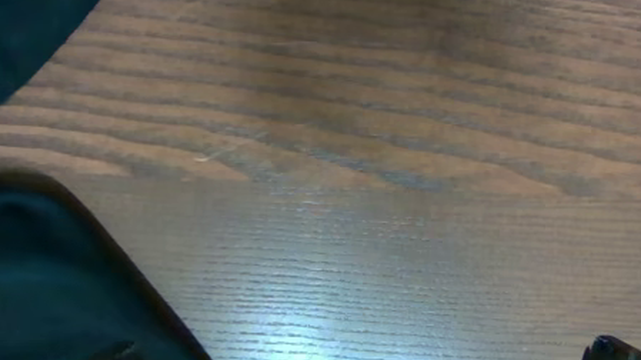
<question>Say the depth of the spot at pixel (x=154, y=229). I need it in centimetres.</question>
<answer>24.4 centimetres.</answer>
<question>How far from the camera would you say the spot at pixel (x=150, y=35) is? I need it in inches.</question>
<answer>9.5 inches.</answer>
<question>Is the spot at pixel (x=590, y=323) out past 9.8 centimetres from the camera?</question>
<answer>Yep.</answer>
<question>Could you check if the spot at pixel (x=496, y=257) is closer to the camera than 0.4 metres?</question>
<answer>Yep.</answer>
